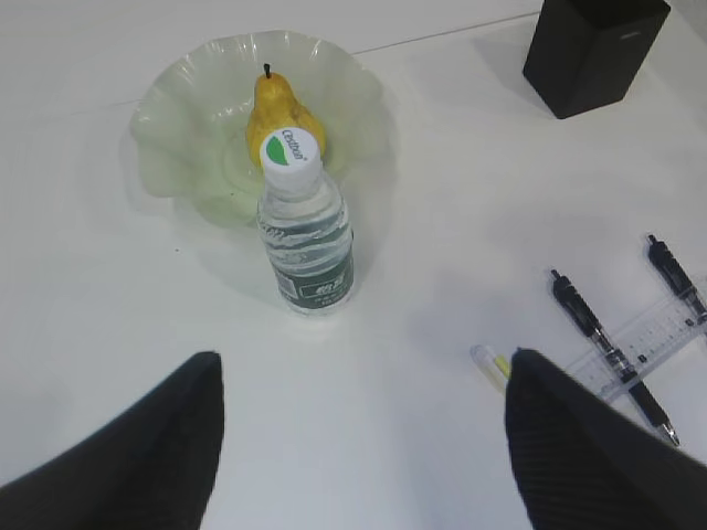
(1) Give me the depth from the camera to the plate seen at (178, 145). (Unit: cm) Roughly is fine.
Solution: about 49 cm
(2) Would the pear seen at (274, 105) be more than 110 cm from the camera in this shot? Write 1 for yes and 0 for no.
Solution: 0
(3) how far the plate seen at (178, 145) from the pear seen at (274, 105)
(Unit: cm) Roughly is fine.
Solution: about 11 cm
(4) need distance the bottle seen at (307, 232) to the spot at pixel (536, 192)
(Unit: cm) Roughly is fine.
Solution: about 25 cm
